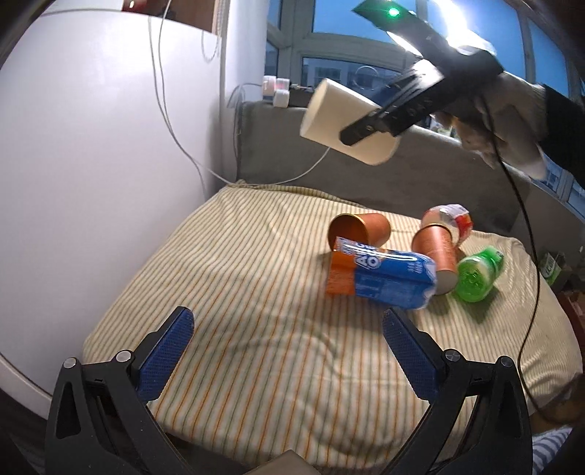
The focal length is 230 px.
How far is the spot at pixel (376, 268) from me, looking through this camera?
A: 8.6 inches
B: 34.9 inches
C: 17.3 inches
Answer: A
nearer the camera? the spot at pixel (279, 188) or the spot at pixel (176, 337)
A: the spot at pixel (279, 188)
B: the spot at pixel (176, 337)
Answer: B
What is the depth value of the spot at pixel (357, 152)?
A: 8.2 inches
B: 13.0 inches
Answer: A
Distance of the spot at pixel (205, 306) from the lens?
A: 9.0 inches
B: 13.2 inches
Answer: A
